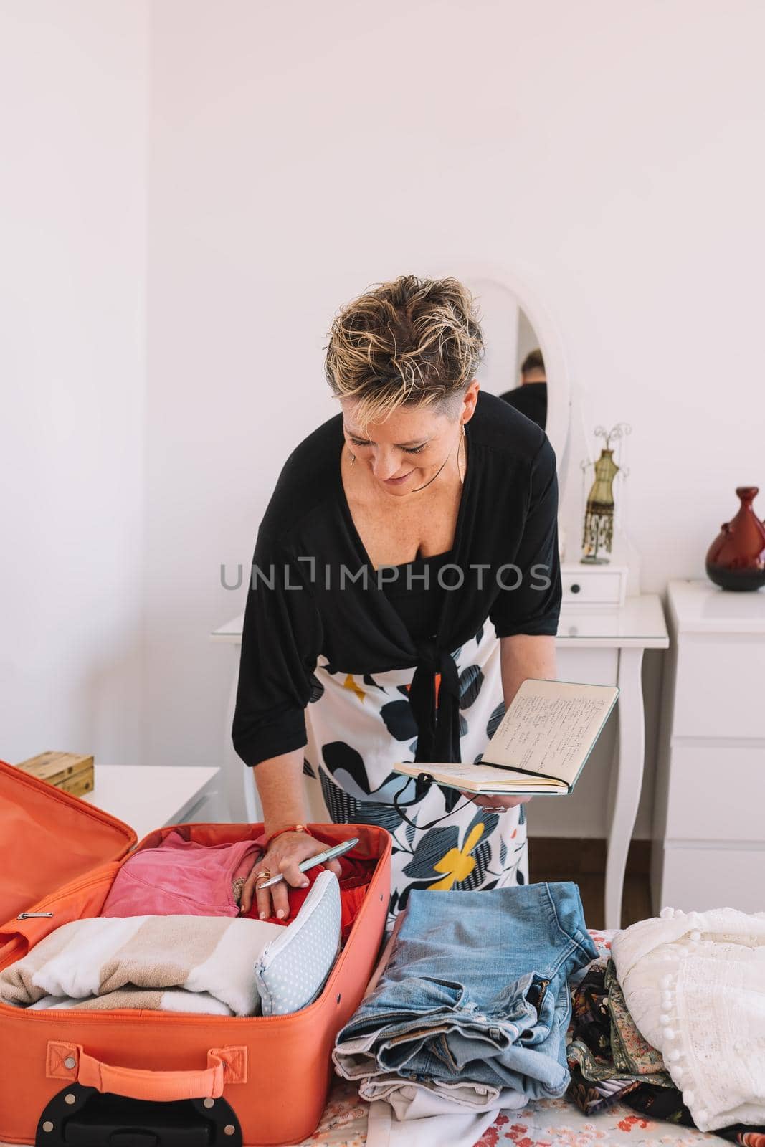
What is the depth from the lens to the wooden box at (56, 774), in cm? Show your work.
Edges: (17, 768), (94, 778)
Actual size across the line of sight ≈ 14.1 cm
Apparent size = √((94 − 17)² + (778 − 768)²) = 78 px
Focal length ≈ 1000 px
Distance = focal length × actual size ÷ apparent size = 1000 × 14.1 ÷ 78 = 180.8 cm
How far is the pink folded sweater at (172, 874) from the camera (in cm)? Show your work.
Edges: (102, 915), (261, 836)
Actual size across the line of sight ≈ 19.3 cm
Apparent size = √((261 − 102)² + (915 − 836)²) = 178 px
Distance = focal length × actual size ÷ apparent size = 1000 × 19.3 ÷ 178 = 108.4 cm
